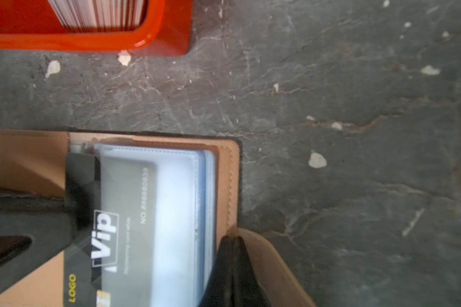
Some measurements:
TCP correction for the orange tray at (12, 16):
left 10.0 cm, then up 9.4 cm
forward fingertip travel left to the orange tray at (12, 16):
4.2 cm
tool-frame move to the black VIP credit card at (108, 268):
left 6.6 cm, then down 1.9 cm, then forward 0.2 cm
